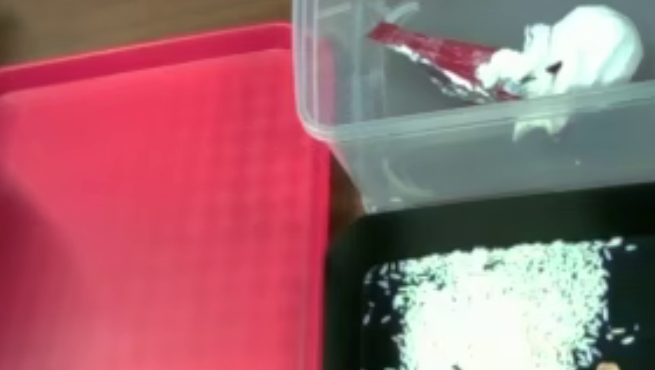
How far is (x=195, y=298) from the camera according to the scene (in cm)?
44.4

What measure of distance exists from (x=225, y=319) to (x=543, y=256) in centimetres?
18.0

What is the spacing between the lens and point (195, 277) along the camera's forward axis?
1.481 ft

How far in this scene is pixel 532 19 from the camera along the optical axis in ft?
1.542

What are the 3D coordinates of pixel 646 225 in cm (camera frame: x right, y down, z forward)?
(16.5, 2.1, 38.0)

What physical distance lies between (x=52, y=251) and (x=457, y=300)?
26.0 cm

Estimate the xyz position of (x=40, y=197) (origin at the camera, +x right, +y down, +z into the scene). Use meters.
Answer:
(-0.188, 0.009, 0.516)

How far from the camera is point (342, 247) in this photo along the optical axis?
395 millimetres

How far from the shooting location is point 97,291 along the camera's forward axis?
0.467m

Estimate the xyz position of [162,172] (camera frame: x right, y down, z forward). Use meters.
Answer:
(-0.105, -0.008, 0.497)

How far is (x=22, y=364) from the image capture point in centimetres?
45.7

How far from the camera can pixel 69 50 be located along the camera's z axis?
1.921 feet

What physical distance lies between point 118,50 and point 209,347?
232mm

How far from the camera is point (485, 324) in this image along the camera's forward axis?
1.261ft

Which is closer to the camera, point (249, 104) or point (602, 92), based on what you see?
point (602, 92)

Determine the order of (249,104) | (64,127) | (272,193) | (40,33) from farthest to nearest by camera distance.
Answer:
1. (40,33)
2. (64,127)
3. (249,104)
4. (272,193)

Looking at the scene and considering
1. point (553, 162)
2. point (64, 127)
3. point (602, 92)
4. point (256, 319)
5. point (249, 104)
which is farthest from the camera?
point (64, 127)

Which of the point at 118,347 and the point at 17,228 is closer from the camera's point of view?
the point at 118,347

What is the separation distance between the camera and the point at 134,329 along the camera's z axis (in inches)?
17.56

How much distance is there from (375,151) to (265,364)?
0.447ft

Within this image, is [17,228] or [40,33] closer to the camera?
[17,228]

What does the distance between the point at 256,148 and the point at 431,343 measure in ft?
0.565

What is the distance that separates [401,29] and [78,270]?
0.248m
